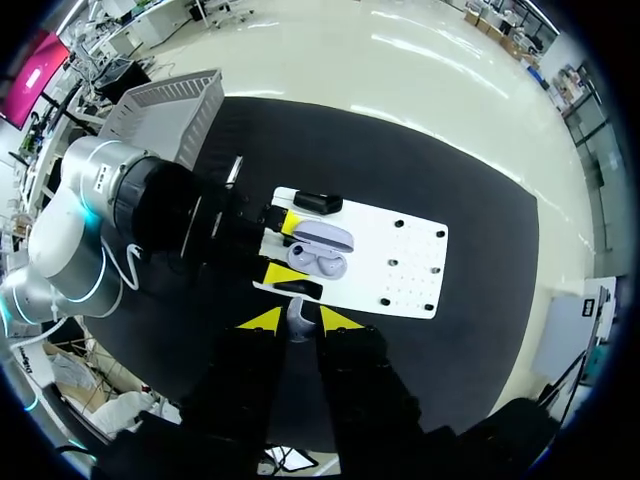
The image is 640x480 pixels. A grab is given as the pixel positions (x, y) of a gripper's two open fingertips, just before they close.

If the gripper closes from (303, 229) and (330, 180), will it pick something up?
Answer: No

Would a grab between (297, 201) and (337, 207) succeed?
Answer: No

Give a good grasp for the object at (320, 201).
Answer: [[290, 200], [343, 213]]

